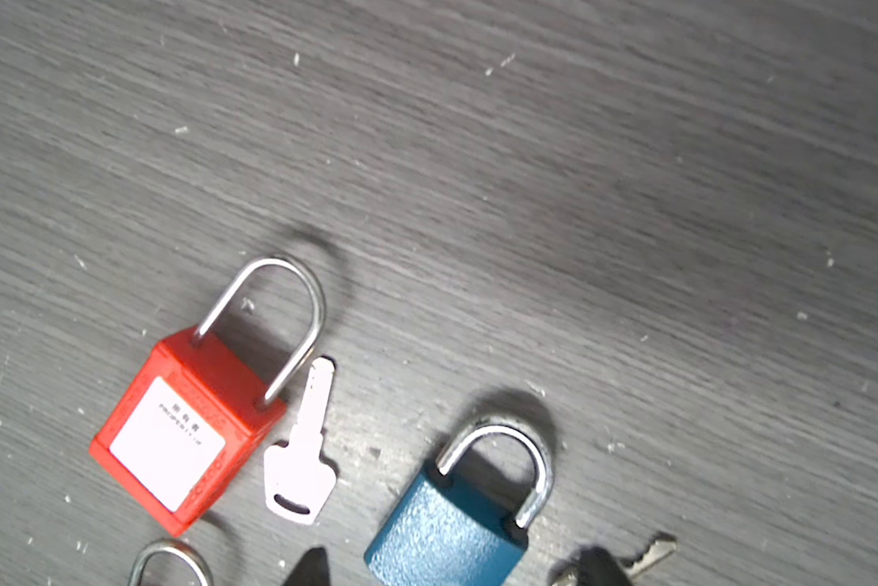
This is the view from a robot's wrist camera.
### If the pale key at 299,455 should be pushed away from the silver key at 657,551, do the fingers go on its left or right side in the camera image?
right

### If the image is given a quarter turn clockwise, would the red padlock at 181,439 end up below or above the silver key at 657,551?
above

### When adding a border on one side to centre the red padlock at 181,439, which side gets the border, left or right?
left

### Sweeping upward from the bottom border of the picture, would the pale key at 299,455 be reached before the silver key at 657,551?
no

### Rotate this image 180 degrees: would the pale key at 299,455 then appear lower than the closed blue padlock at 432,572?
yes

### If every pixel's x is replaced by image width minus x, does the pale key at 299,455 then sit to the right or left of the closed blue padlock at 432,572?
right

